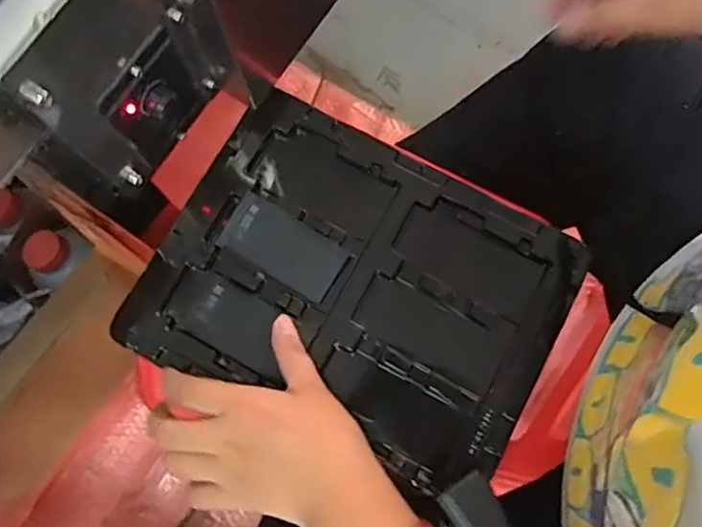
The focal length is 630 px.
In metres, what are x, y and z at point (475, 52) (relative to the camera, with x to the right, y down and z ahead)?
(0.225, -0.384, 1.138)

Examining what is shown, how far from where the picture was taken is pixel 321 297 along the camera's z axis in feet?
1.476

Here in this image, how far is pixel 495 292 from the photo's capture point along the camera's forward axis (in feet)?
1.475

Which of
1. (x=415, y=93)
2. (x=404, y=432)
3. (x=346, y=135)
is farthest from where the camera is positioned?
(x=415, y=93)

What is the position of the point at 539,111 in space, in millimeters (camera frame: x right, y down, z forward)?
(204, -165, 681)

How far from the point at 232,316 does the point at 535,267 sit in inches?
8.52

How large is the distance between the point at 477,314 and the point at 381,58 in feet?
2.707

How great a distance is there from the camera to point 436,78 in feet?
3.804

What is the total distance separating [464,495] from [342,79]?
88.4 centimetres

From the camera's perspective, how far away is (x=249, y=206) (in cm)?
45.4

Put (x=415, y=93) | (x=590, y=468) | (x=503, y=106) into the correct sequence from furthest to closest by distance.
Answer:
(x=415, y=93) → (x=503, y=106) → (x=590, y=468)

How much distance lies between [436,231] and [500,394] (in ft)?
0.400

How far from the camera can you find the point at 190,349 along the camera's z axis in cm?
44.0

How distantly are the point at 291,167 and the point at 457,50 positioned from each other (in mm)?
786

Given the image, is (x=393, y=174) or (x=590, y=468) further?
(x=393, y=174)

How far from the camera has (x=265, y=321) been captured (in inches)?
17.49

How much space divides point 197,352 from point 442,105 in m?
0.794

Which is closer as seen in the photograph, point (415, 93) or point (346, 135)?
point (346, 135)

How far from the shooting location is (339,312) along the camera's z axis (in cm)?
44.6

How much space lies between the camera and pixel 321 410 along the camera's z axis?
38.8 centimetres

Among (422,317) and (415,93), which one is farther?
(415,93)

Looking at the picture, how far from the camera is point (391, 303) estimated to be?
45.0cm

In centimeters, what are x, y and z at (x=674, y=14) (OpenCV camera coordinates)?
(18.1, -13.9, 34.9)
